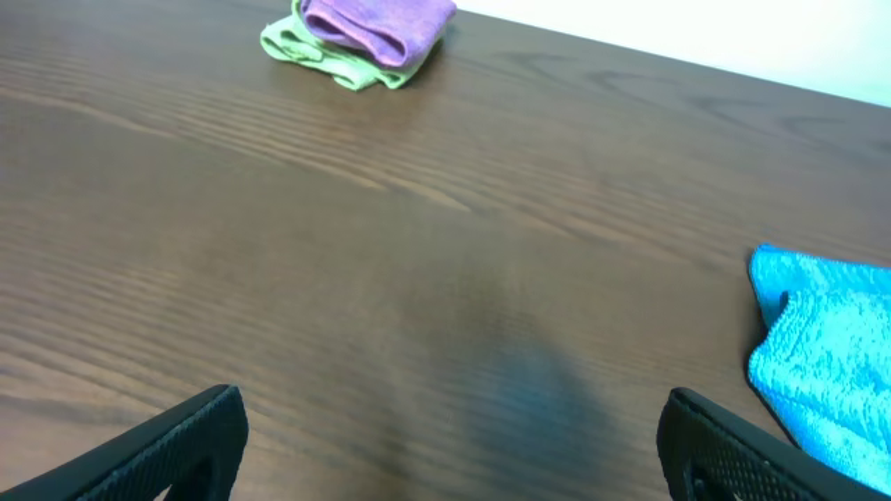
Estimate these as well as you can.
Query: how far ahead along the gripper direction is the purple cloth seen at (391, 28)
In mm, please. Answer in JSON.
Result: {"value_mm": 345}
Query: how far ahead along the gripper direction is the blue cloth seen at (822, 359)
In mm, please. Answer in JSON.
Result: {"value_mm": 127}
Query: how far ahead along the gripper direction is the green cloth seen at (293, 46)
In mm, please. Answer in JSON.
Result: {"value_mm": 361}
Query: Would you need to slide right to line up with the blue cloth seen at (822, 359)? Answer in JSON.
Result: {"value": true}
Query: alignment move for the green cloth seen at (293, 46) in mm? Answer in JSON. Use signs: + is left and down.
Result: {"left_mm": 136, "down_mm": -60}
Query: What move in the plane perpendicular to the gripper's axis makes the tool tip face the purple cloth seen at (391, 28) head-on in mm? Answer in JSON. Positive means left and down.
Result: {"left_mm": 47, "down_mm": -74}
